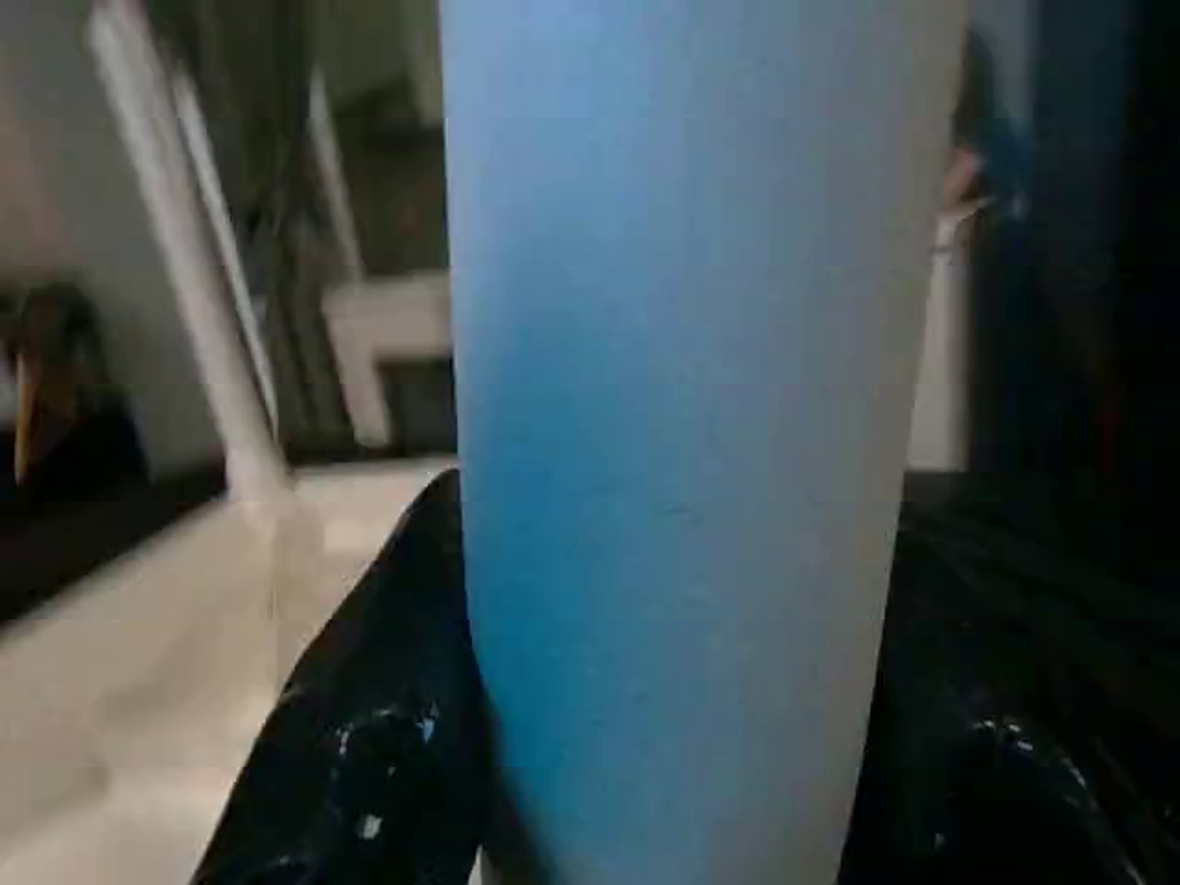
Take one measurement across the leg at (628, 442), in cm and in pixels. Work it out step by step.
Physical span ≈ 4.1 cm
Edges: (460, 442), (906, 442)
Span in the image = 906 - 460 = 446 px
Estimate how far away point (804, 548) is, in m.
0.062
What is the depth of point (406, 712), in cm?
6.4
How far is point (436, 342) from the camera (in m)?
0.887
